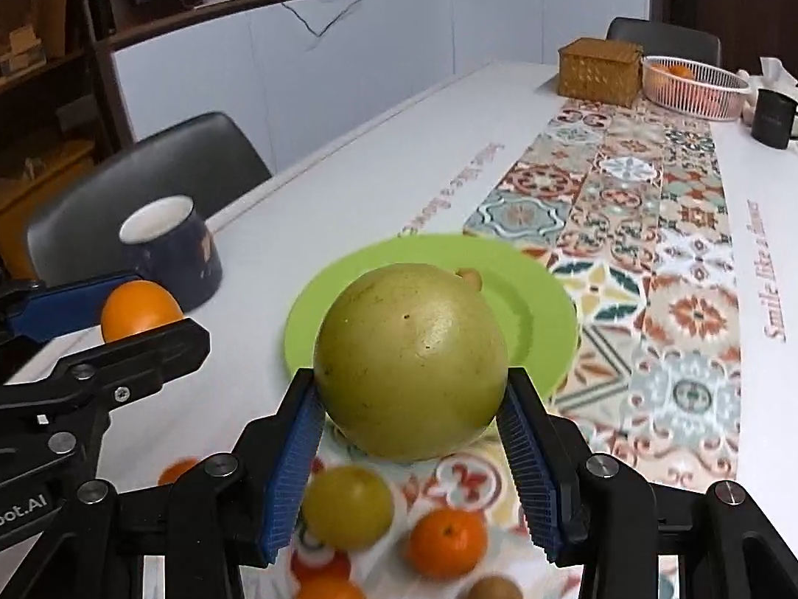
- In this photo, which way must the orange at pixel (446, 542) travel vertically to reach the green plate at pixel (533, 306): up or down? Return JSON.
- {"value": "up"}
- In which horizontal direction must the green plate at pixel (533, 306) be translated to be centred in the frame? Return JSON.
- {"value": "left"}
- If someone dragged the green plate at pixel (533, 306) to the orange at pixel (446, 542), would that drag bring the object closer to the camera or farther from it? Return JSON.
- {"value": "closer"}
